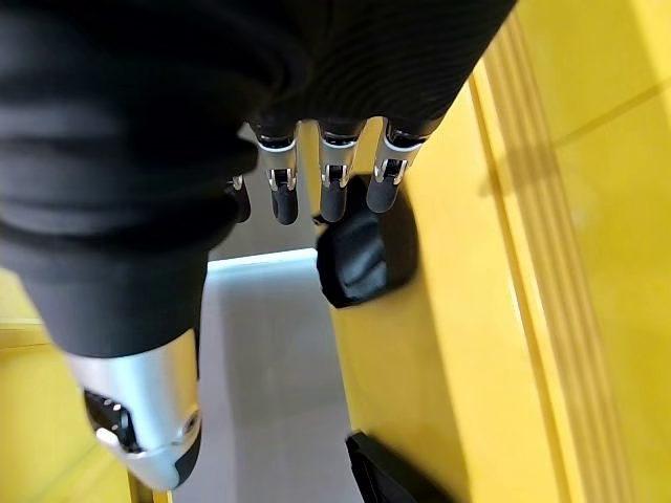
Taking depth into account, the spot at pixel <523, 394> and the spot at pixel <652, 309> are 0.08 m apart.
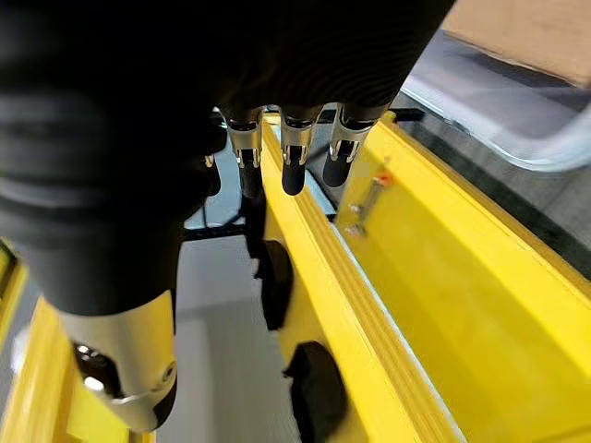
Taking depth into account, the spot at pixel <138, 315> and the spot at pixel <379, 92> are 0.08 m apart.
